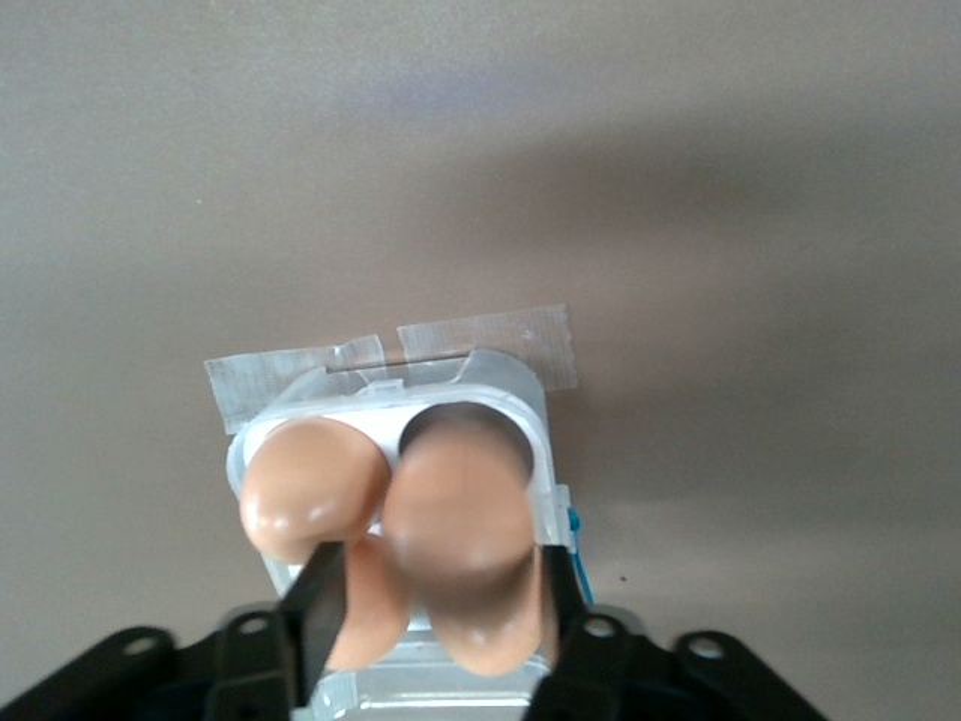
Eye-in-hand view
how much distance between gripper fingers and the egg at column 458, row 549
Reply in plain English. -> The egg at column 458, row 549 is located 24 mm from the end effector's fingertips.
